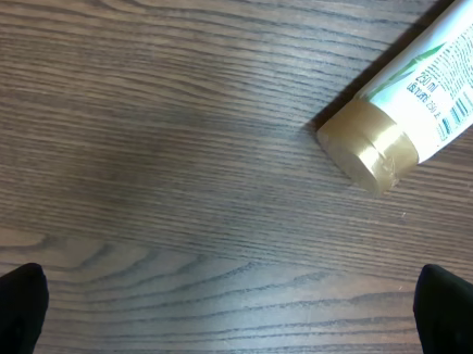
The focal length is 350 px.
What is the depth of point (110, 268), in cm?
23.5
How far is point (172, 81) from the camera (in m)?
0.214
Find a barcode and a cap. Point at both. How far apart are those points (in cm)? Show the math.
Barcode: pixel (461, 110), depth: about 17.3 cm
Cap: pixel (368, 146), depth: about 17.0 cm
Gap in the image plane: about 5.1 cm
Depth gap = 17.3 - 17.0 = 0.3 cm
Distance = sqrt(gap in the image plane^2 + depth gap^2) = sqrt(5.1^2 + 0.3^2) = 5.1 cm
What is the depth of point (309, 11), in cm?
20.5
